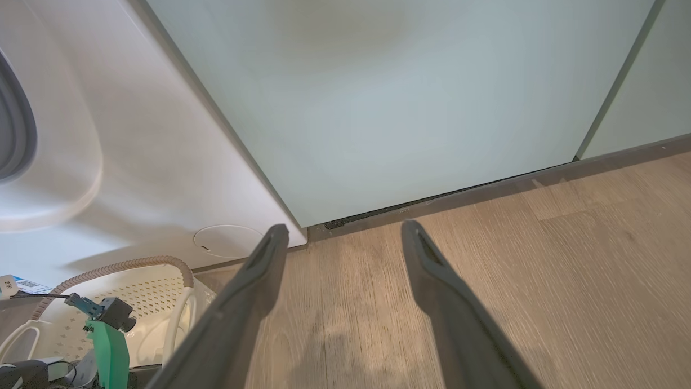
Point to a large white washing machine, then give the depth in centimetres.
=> (126, 161), 29 centimetres
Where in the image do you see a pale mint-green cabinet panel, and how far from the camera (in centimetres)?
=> (408, 94), 27 centimetres
